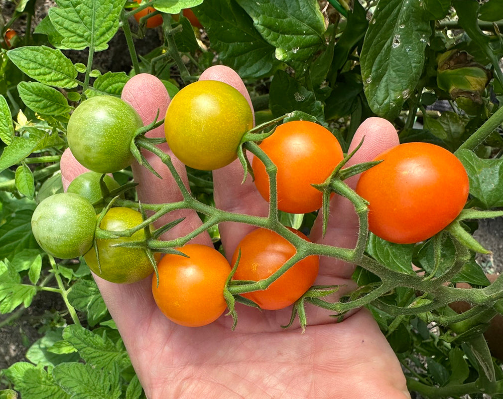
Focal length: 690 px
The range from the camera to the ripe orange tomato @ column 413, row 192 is 9 inches.
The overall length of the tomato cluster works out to 6 inches.
